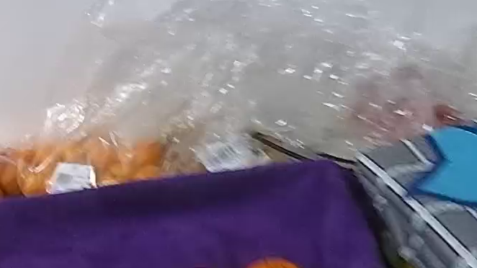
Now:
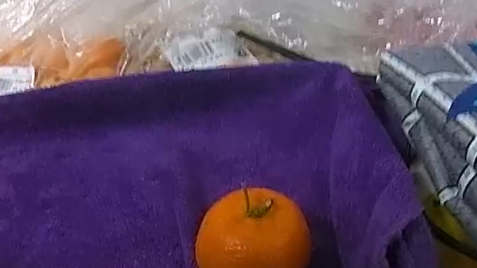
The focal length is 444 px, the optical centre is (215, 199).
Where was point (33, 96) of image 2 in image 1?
[98, 192]
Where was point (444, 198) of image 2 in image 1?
[405, 255]
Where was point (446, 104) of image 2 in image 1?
[400, 192]
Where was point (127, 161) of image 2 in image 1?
[178, 241]
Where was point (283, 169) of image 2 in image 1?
[292, 243]
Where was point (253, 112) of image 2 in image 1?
[269, 201]
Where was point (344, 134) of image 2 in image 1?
[332, 216]
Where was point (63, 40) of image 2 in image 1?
[113, 142]
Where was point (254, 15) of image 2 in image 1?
[264, 122]
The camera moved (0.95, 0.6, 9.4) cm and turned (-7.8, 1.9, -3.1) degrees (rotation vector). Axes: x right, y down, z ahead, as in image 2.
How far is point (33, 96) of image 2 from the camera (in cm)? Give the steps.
In image 1: (98, 192)
Lens distortion: too large to triangulate
Estimated depth ≈ 27.0 cm
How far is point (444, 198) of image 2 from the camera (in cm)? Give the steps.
In image 1: (405, 255)
Lens distortion: too large to triangulate
Estimated depth ≈ 18.1 cm
